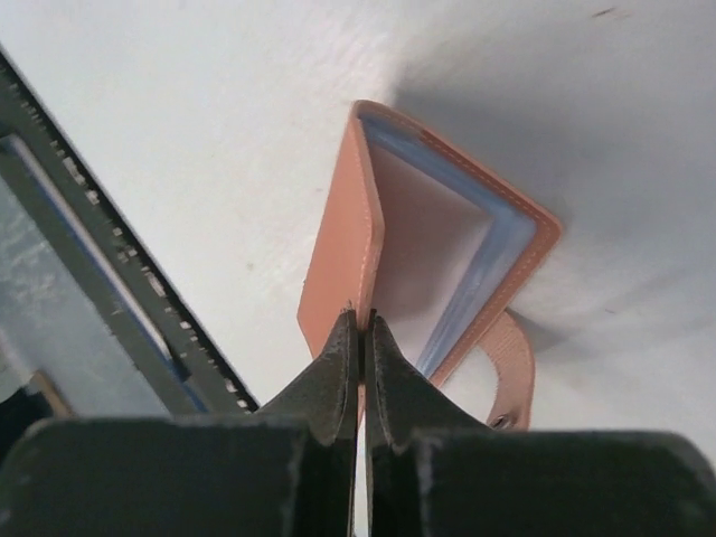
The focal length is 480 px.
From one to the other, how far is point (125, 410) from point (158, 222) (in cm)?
27.5

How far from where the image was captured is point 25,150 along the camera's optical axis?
0.372 meters

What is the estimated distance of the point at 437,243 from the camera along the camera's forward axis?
0.572 feet

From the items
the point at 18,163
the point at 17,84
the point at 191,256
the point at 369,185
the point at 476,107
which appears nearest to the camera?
the point at 369,185

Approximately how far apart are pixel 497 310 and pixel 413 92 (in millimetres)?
82

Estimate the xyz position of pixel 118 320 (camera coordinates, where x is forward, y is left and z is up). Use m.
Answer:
(0.396, 0.196, -0.042)

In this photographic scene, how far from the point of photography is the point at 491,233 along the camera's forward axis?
0.546 feet

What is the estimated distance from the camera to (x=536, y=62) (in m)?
0.138

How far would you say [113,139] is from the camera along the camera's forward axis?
0.964 ft

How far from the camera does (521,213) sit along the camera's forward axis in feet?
0.516

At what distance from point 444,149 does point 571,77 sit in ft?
0.142

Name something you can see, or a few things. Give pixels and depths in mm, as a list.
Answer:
- card holder (415,235): 174 mm

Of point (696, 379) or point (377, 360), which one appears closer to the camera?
point (377, 360)

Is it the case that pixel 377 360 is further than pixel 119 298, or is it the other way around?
pixel 119 298

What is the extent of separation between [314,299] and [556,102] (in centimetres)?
11.4

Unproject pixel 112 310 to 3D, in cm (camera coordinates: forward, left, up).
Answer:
(39.4, 19.9, -3.4)

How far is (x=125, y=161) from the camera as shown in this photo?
29.6cm

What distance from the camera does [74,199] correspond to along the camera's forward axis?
0.358 meters
